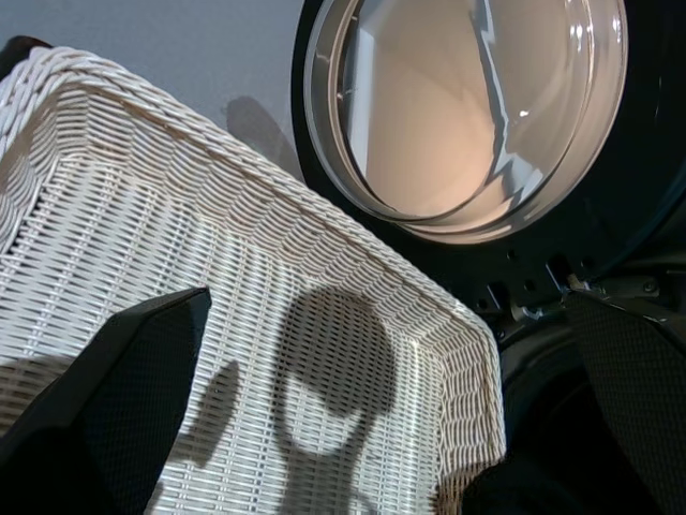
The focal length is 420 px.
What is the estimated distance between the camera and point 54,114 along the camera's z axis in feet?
0.697

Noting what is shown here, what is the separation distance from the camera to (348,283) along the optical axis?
0.352 meters

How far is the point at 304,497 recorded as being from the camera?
30.6 centimetres

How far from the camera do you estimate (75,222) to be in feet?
0.797

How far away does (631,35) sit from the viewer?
0.281 metres

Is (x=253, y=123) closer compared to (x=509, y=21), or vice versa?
(x=509, y=21)

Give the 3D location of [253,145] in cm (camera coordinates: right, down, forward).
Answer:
(-15.8, -21.0, 76.2)

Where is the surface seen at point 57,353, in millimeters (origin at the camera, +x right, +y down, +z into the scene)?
(-153, 50, 225)

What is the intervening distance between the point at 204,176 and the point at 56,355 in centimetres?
13.3

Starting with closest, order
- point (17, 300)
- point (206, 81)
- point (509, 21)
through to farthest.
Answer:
point (17, 300) → point (509, 21) → point (206, 81)

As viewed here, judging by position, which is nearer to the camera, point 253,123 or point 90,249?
point 90,249

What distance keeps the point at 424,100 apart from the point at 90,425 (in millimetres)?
374

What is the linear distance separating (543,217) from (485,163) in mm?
68

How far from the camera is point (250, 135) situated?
2.540ft

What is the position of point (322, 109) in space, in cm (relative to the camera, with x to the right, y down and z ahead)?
(-1.8, -14.9, 41.4)

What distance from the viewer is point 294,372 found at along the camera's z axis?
32.5 cm

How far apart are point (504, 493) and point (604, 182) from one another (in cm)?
27.4

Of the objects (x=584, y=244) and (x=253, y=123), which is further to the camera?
(x=253, y=123)

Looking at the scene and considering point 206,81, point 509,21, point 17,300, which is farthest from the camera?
point 206,81

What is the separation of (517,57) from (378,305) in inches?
8.94

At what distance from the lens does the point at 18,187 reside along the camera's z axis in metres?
0.210

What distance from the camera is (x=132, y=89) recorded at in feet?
0.733

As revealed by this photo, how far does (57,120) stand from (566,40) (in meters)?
0.330
